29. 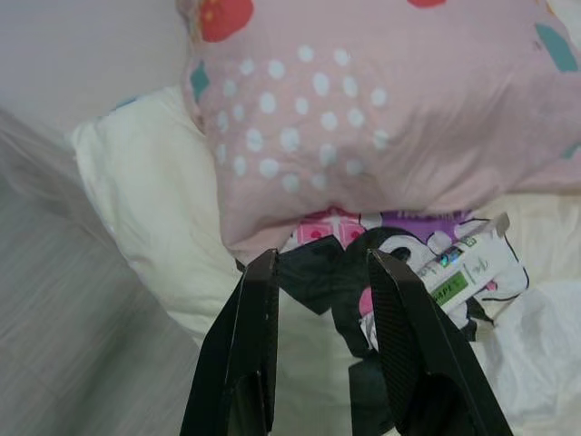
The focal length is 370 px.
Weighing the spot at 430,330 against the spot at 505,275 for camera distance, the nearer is the spot at 430,330.
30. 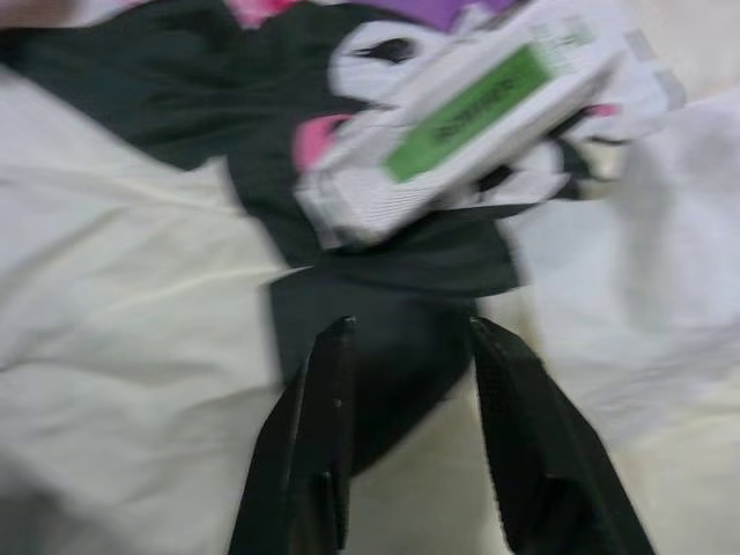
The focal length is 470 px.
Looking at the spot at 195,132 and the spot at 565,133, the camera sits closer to the spot at 195,132.
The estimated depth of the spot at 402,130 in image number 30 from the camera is 155 mm.
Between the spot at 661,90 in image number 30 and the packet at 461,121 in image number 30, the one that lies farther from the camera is the spot at 661,90 in image number 30.
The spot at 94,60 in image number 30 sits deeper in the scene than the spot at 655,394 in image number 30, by 23 mm.
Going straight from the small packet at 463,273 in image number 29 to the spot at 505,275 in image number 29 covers 42 mm.
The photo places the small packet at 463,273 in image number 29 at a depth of 314 mm.
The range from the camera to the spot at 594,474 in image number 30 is 66 mm.
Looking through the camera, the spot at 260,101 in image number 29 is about 268 mm away.
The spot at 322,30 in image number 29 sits 274 mm from the camera.
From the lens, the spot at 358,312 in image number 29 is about 320 mm away.
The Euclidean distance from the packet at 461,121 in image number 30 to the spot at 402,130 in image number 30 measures 22 mm.
